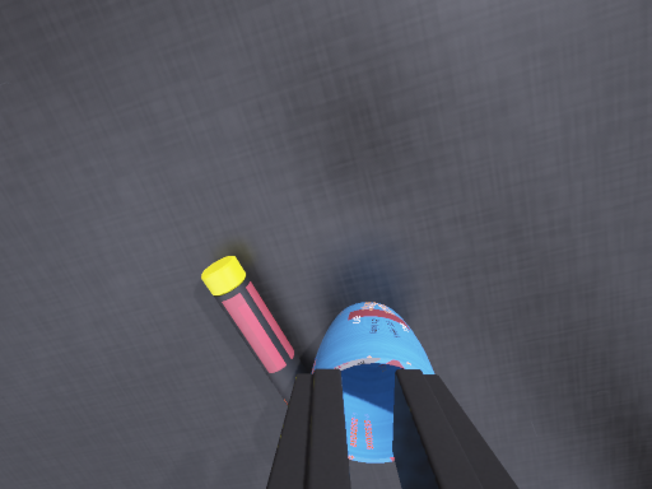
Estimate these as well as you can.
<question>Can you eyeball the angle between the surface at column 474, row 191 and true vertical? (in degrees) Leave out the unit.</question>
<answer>90</answer>
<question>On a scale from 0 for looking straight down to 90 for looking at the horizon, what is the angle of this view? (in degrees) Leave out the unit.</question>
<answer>23</answer>
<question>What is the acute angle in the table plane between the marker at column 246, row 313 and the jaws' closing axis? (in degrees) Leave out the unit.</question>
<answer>63</answer>
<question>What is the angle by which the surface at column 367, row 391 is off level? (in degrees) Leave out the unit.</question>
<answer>78</answer>
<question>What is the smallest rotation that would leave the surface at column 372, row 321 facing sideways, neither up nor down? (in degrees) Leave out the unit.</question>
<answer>8</answer>
